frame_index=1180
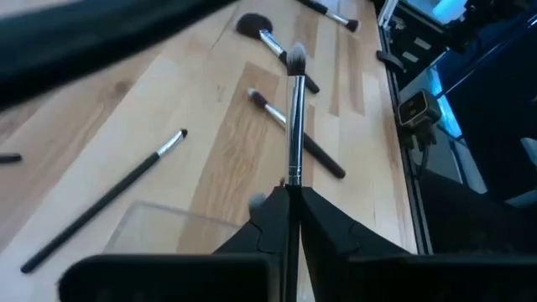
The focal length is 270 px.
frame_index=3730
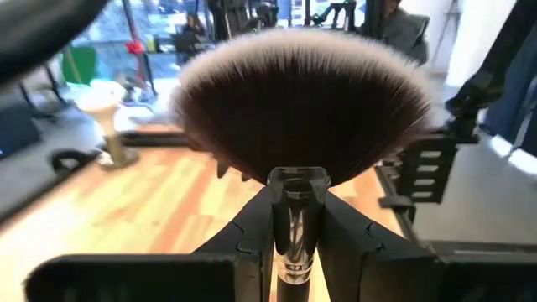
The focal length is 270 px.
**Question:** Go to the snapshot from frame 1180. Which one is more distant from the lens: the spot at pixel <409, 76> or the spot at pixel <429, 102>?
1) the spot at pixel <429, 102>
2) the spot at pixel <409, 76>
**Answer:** 2) the spot at pixel <409, 76>

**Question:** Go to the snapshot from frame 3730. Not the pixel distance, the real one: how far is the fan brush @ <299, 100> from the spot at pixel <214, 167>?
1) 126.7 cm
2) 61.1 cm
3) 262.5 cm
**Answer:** 2) 61.1 cm

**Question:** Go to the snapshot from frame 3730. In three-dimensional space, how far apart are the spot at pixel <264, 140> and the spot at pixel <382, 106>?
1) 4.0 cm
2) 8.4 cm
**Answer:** 1) 4.0 cm

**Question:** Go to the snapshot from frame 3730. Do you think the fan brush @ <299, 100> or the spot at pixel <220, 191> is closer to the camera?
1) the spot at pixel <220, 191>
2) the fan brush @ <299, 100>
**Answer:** 2) the fan brush @ <299, 100>

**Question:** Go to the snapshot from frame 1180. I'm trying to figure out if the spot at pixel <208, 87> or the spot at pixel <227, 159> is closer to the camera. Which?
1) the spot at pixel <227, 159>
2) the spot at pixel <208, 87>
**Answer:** 1) the spot at pixel <227, 159>

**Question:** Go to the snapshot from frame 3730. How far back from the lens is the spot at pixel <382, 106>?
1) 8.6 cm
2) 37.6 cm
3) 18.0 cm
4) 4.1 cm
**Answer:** 1) 8.6 cm

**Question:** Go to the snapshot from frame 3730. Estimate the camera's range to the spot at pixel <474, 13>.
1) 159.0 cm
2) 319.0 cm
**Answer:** 2) 319.0 cm

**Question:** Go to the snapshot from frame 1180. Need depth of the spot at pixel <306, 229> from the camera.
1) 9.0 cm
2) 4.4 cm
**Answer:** 1) 9.0 cm

